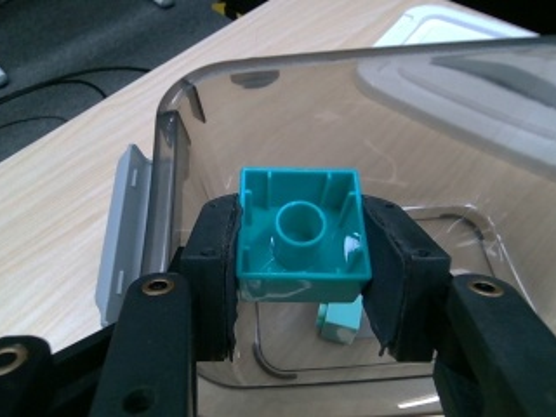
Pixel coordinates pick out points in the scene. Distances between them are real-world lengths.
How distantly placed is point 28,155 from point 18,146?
1.076 m

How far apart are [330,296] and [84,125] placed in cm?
33.9

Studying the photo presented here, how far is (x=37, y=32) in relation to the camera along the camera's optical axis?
1546 millimetres

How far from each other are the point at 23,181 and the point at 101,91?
3.854 ft

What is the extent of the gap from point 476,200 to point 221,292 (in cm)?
28.1

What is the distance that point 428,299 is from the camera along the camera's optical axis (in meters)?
0.076

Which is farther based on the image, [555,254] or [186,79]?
[555,254]

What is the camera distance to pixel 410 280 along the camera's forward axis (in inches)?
2.94

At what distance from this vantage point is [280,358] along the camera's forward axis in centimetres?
23.4

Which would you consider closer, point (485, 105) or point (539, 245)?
point (485, 105)

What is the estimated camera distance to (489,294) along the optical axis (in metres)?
0.068

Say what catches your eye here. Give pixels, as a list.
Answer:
- teal brick (299,235)

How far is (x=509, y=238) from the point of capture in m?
0.283

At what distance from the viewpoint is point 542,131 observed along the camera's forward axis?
0.237 metres

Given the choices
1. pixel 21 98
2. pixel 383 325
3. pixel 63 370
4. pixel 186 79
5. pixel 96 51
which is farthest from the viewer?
pixel 96 51

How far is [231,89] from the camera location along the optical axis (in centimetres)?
19.4

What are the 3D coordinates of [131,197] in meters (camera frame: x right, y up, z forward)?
(-0.067, 0.005, 0.170)

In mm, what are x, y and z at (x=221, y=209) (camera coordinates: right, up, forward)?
(-15, 0, 97)
